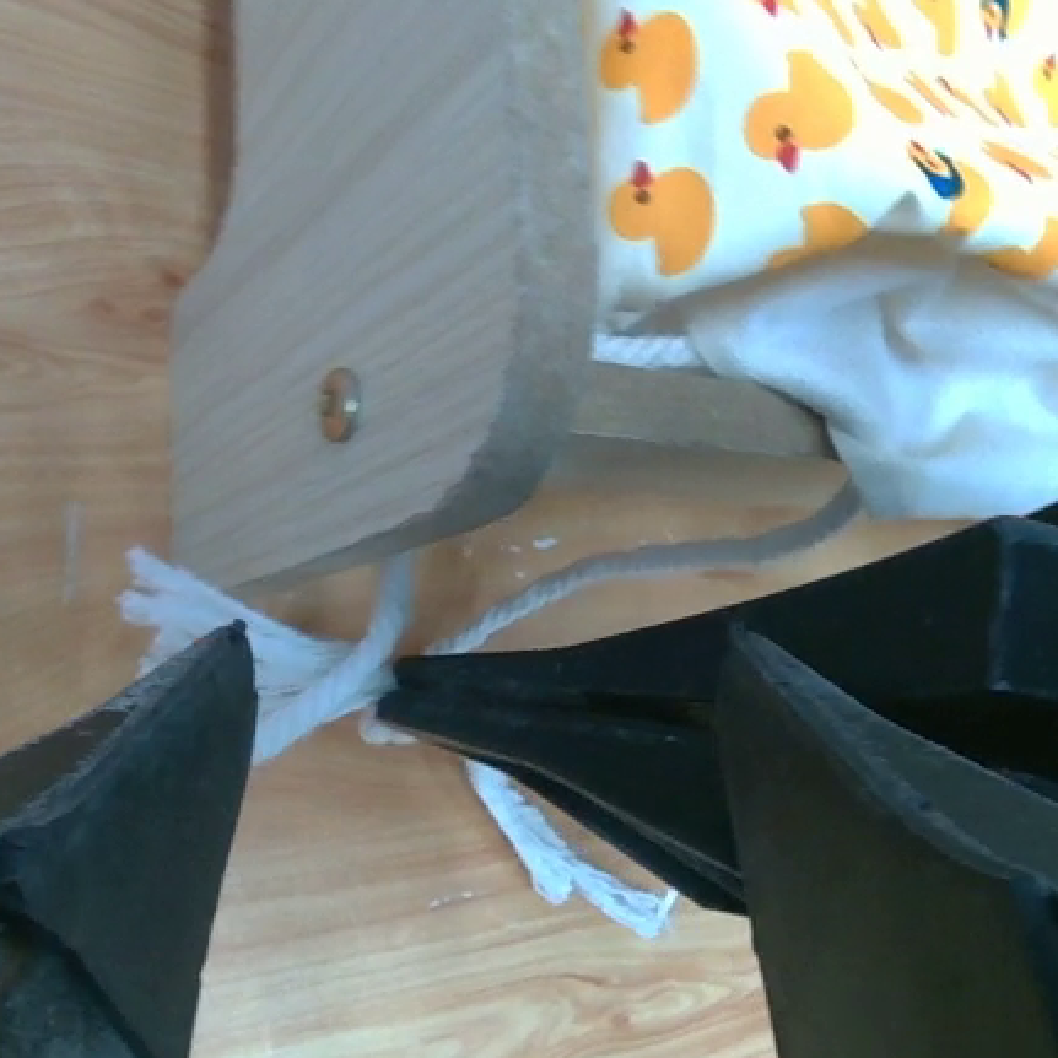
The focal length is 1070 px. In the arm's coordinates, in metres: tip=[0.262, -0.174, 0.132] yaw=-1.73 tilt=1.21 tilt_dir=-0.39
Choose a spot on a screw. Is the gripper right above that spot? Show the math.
Screw: pixel (337, 386)
Spot straight below the gripper: (314, 690)
Gap right in the image ≈ -0.015 m, after correcting for the viewing angle (in raw pixels, the point is right of the landing spot)
Gap up in the image ≈ 0.044 m
Image right, in the arm's axes = (cos(yaw), sin(yaw)) = (cos(-1.73), sin(-1.73)) = (-0.159, -0.987)
Image up, in the arm's axes = (-sin(yaw), cos(yaw)) = (0.987, -0.159)
Move = gap right · image right + gap up · image up = -0.015 · (-0.159, -0.987) + 0.044 · (0.987, -0.159) = (0.046, 0.008) m
Target = tip + move = (0.262, -0.174) + (0.046, 0.008) = (0.308, -0.166) m
Distance to move = √(0.046² + 0.008²) = 0.047 m
Lined up (within 0.02 m)? 0.047 ≥ 0.02, so no
